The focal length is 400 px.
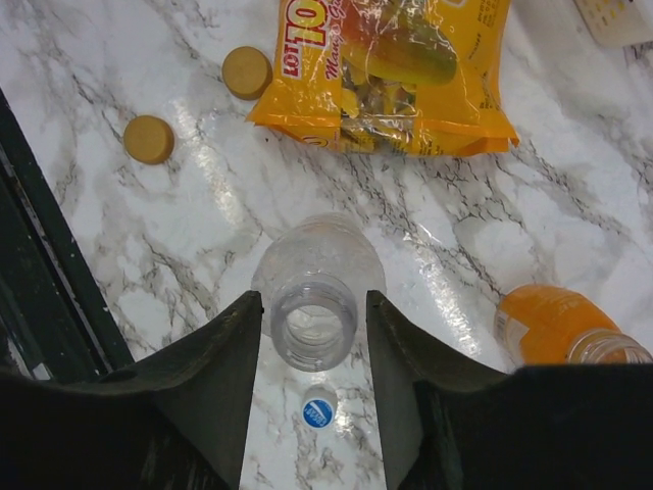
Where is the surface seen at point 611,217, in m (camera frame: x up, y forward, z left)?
(0.023, 0.314, -0.224)

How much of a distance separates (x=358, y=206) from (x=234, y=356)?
0.238 m

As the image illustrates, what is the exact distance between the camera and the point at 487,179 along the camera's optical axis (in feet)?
1.050

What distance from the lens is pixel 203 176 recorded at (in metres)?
0.341

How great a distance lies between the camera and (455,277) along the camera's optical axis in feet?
1.078

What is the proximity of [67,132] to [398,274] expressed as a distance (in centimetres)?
31.4

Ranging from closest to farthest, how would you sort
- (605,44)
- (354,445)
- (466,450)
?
1. (466,450)
2. (605,44)
3. (354,445)

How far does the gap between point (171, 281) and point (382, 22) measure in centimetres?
26.2

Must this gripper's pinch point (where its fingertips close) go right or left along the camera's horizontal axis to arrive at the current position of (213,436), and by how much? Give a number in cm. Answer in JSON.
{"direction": "left", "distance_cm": 2.0}

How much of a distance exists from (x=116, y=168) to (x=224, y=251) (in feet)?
0.395

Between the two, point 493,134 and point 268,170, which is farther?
point 268,170

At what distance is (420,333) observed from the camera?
0.327 feet

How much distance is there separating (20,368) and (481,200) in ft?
1.433

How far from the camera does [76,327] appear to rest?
366 millimetres

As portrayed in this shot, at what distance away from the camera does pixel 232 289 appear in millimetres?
347

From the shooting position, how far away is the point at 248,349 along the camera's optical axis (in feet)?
0.408

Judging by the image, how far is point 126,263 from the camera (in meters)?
0.354

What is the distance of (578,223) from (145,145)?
1.179 feet

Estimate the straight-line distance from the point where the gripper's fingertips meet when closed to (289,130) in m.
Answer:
0.163

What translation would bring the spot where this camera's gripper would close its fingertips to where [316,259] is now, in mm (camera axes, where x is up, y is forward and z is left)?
(14, 25, -1)

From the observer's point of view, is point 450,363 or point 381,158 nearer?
point 450,363

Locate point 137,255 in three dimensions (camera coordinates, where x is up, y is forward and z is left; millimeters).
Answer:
(-8, 352, 170)

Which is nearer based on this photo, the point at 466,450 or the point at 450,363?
the point at 466,450

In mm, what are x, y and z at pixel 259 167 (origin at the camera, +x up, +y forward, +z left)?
(66, 336, 58)

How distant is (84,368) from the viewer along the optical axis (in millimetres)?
368

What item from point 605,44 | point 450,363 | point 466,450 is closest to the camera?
point 466,450

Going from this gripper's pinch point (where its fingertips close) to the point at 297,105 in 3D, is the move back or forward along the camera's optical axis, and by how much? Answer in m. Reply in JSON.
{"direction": "forward", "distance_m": 0.118}
